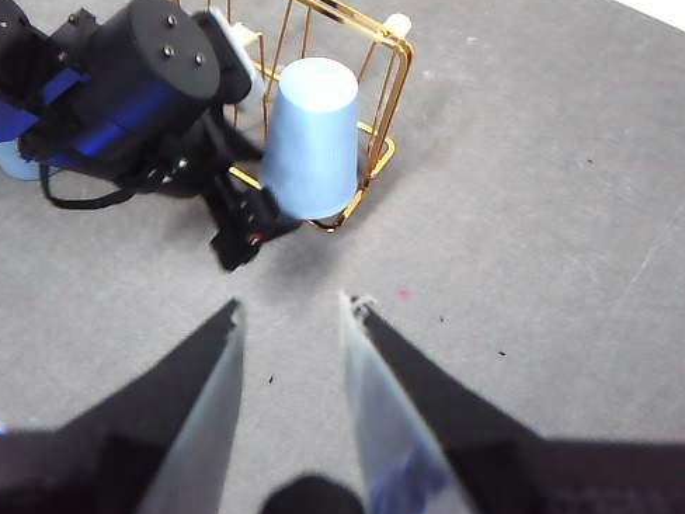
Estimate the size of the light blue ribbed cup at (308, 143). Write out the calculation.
True size ≈ 12.7 cm
Edge pixels: (308, 58), (308, 218)
Apparent size = 218 − 58 = 160 px
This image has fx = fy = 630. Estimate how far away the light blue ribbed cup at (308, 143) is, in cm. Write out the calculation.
Depth = focal length × true size / apparent size = 630 × 12.7 / 160 = 50.0 cm
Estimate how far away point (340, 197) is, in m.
0.503
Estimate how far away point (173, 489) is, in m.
0.078
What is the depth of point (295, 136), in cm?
44.4
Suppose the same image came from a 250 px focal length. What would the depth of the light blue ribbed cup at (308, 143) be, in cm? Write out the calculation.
Depth = focal length × true size / apparent size = 250 × 12.7 / 160 = 19.8 cm
